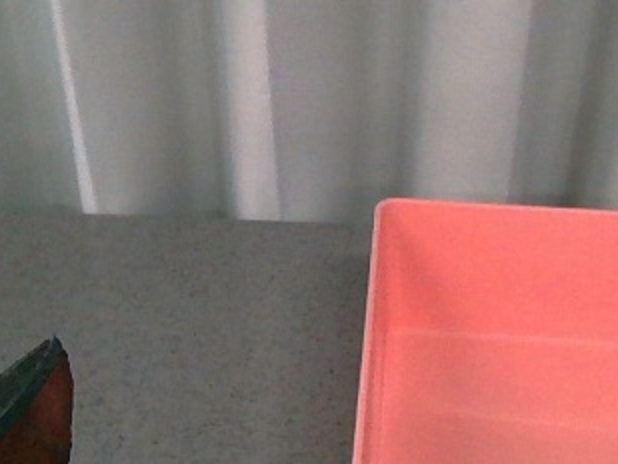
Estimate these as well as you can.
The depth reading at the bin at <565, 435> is 483 millimeters.
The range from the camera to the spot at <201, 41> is 644 millimeters.
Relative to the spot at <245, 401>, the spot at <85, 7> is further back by 92 millimeters.
